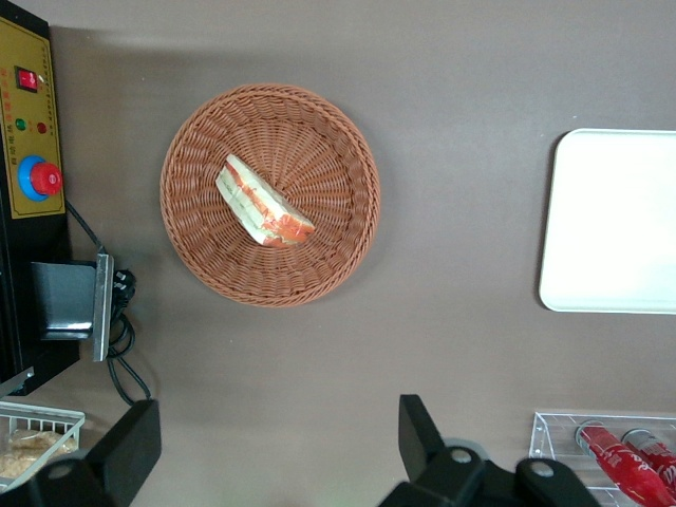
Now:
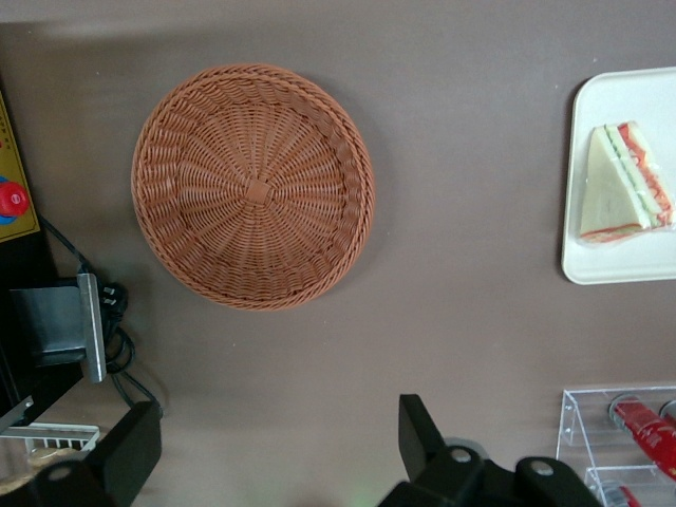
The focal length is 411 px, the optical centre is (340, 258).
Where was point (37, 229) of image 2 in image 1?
[62, 211]
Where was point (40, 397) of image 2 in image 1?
[39, 371]
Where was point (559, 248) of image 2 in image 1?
[537, 277]
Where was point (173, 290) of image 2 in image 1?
[181, 283]
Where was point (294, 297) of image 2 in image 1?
[296, 296]
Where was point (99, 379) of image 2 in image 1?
[100, 359]
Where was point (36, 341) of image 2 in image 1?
[44, 317]
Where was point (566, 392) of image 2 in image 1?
[537, 414]
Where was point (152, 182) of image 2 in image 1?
[179, 178]
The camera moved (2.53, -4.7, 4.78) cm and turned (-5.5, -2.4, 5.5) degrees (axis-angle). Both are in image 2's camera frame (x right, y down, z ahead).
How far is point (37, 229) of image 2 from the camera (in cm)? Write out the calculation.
Same point in image 1: (62, 211)
Lens distortion: small
Without the rotation = (62, 211) rotated by (5.5, 2.4, -5.5) degrees = (78, 198)
Shift in x = 78 - 37 = 41 px
Pixels from centre = 78 - 340 = -262 px
Depth = (focal length * move right - pixels from centre * move ahead) / shift = (411 * 2.53 - (-262) * 4.78) / 41 = (1039.83 - (-1252.36)) / 41 = 2292.19 / 41 = 55.9 cm
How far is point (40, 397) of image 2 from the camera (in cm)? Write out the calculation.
Same point in image 1: (39, 371)
Lens distortion: small
Without the rotation = (39, 371) rotated by (5.5, 2.4, -5.5) degrees = (81, 353)
Shift in y = 353 - 397 = -44 px
Pixels from centre = 353 - 258 = 95 px
Depth = (focal length * move down - pixels from centre * move ahead) / shift = (411 * (-4.7) - 95 * 4.78) / (-44) = (-1931.7 - 454.1) / (-44) = -2385.8 / (-44) = 54.2 cm
